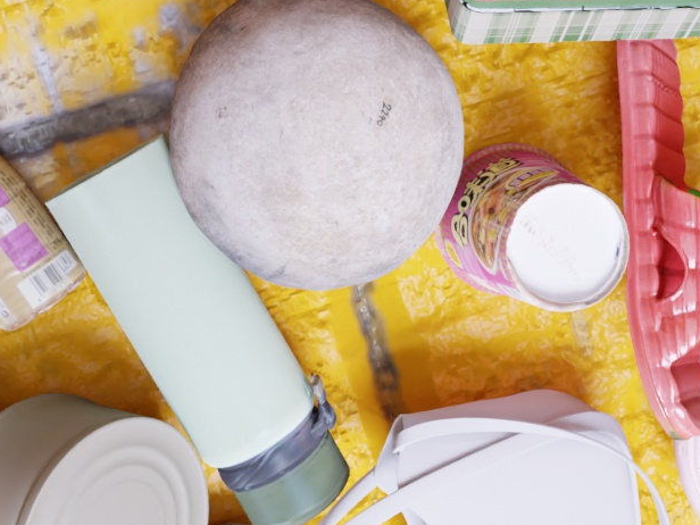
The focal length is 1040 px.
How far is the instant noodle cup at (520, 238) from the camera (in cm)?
60.4
